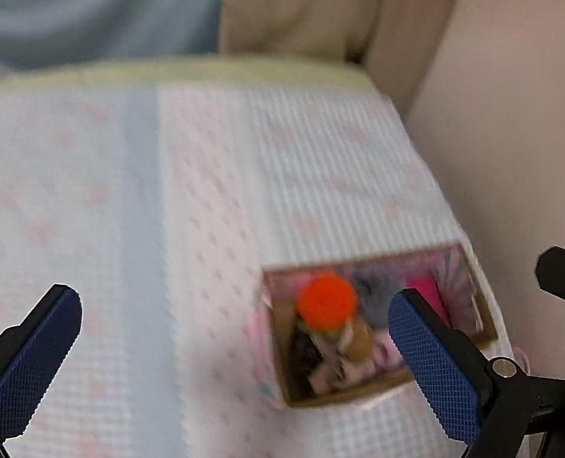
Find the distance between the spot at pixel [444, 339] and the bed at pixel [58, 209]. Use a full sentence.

The spot at pixel [444, 339] and the bed at pixel [58, 209] are 61.9 centimetres apart.

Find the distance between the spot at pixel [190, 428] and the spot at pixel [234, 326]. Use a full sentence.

The spot at pixel [190, 428] and the spot at pixel [234, 326] are 16.3 centimetres apart.

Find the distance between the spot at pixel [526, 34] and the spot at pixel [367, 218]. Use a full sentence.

The spot at pixel [526, 34] and the spot at pixel [367, 218] are 50.5 centimetres apart.

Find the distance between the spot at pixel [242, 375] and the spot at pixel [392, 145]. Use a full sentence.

The spot at pixel [242, 375] and the spot at pixel [392, 145] are 54.8 centimetres apart.

